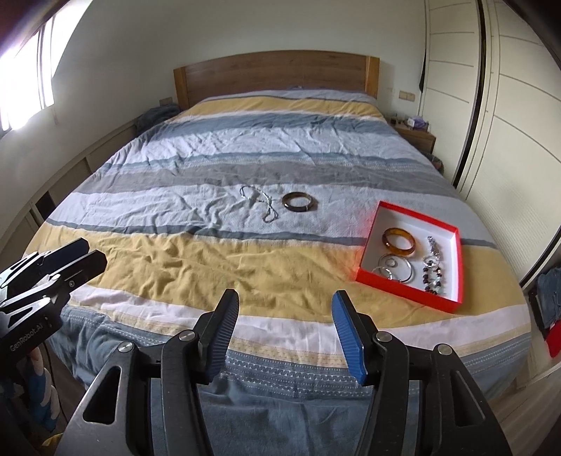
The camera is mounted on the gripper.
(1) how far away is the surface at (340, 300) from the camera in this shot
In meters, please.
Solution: Roughly 0.112 meters from the viewpoint.
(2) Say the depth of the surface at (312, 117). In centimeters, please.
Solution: I'd estimate 113.7 centimeters.
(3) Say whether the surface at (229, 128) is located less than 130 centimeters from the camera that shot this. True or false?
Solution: true
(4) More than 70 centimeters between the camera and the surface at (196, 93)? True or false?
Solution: true
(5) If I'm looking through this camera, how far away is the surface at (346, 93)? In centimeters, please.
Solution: The surface at (346, 93) sits about 136.3 centimeters away.
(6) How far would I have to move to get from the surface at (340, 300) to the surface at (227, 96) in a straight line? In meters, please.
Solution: About 1.783 meters.
